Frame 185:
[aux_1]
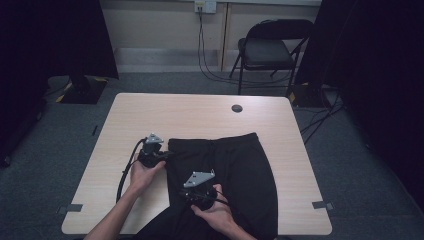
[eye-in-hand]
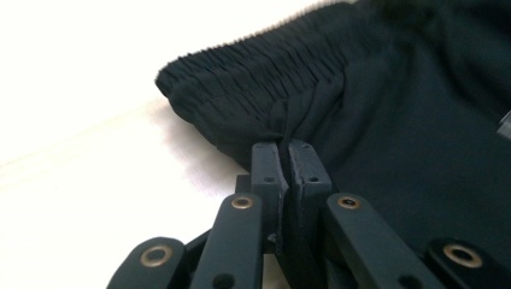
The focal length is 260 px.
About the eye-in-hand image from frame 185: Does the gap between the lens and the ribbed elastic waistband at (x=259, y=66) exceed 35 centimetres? No
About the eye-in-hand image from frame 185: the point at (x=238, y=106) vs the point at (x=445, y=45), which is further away The point at (x=445, y=45)
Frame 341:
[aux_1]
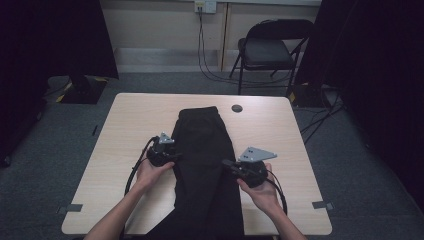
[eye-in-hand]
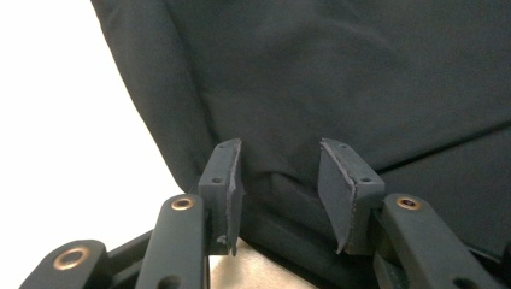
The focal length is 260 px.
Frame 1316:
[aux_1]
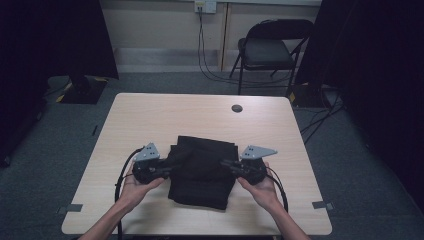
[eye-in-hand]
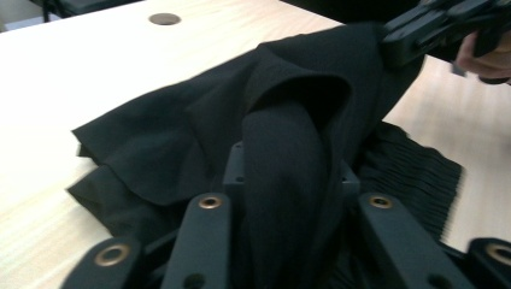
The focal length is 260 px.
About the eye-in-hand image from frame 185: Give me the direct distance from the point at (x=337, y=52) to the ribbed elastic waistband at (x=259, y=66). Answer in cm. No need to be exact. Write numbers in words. Seven centimetres
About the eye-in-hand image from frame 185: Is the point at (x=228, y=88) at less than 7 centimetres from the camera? No
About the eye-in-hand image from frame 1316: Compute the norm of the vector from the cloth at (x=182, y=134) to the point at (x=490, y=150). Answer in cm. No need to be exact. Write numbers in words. Thirty-four centimetres
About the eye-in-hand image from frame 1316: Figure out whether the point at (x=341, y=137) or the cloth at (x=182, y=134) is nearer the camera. The point at (x=341, y=137)
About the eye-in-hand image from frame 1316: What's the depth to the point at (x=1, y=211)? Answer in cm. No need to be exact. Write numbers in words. Nineteen centimetres
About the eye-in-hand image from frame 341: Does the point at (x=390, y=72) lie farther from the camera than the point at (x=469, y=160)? Yes
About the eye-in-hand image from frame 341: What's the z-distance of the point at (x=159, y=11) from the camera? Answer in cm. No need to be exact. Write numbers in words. Seventeen centimetres
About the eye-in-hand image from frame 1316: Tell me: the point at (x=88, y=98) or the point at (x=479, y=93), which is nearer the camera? The point at (x=88, y=98)
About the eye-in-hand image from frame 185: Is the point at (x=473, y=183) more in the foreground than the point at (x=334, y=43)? Yes
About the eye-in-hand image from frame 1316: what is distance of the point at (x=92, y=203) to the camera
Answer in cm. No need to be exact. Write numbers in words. Eighteen centimetres
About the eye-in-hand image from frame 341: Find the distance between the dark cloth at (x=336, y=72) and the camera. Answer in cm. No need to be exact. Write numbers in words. Seventeen centimetres
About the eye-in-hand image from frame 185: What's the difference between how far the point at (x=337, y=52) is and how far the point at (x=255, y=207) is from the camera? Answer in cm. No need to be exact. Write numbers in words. Thirteen centimetres
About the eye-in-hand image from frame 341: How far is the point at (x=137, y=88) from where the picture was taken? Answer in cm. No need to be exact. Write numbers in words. Sixteen centimetres
